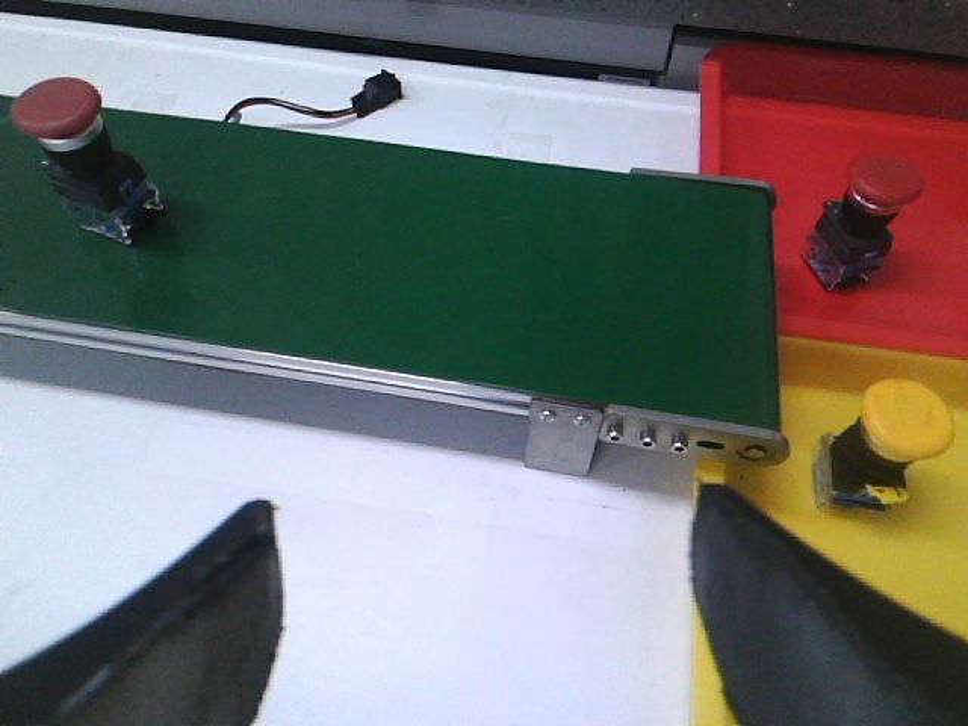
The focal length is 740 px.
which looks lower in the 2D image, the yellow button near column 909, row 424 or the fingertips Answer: the fingertips
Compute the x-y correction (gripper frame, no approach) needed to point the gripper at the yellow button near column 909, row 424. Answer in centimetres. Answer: right 18.0 centimetres; down 7.4 centimetres
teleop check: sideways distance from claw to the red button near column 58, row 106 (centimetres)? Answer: left 18.8 centimetres
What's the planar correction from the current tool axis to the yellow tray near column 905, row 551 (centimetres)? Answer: right 20.3 centimetres; down 15.2 centimetres
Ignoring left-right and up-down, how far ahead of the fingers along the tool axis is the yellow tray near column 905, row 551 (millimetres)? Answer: 212 millimetres
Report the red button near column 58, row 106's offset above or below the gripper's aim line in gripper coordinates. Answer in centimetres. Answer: up 5.3 centimetres
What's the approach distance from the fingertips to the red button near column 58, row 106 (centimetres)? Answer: 24.4 centimetres
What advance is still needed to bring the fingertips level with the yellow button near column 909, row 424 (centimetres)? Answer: 19.3 centimetres
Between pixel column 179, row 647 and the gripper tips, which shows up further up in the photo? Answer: the gripper tips
